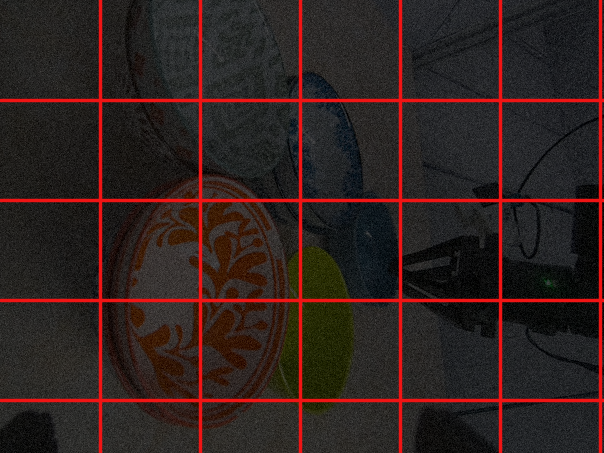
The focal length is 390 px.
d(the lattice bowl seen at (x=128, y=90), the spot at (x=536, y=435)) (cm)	90.2
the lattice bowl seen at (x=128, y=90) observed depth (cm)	17.4
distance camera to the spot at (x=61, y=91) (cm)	19.2
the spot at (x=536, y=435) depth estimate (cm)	81.8
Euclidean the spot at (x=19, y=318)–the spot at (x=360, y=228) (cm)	36.9
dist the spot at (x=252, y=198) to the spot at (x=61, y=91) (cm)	12.2
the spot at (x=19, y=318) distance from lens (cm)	16.6
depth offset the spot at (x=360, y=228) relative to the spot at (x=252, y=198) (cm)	26.1
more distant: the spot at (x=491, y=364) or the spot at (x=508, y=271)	spot at (x=491, y=364)
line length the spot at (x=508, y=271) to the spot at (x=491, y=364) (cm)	48.5
